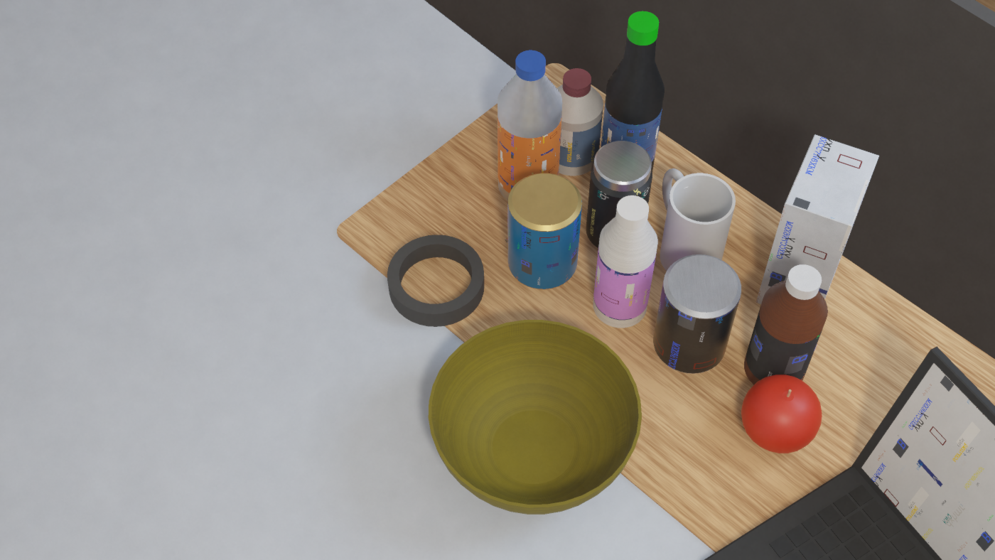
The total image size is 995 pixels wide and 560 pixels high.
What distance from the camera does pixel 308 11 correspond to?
1.567m

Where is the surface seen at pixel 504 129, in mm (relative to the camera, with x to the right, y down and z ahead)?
(7, -156, 1301)

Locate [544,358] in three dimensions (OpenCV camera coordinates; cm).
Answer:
(4.6, 7.7, 123.3)

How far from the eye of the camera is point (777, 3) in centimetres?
161.6

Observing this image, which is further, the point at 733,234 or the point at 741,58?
the point at 741,58

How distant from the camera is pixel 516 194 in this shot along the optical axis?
125.6 centimetres

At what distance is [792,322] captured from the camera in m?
1.155

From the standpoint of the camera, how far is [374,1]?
1.576m

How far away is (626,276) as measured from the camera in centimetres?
122.0

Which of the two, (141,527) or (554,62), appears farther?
(554,62)

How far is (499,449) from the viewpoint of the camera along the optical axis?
1.213m

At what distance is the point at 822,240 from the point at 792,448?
0.198 meters

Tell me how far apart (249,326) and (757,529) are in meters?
0.548

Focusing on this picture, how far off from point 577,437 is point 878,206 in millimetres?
695

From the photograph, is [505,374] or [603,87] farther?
[603,87]

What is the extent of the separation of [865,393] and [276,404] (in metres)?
0.586

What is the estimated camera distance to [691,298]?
1.184m
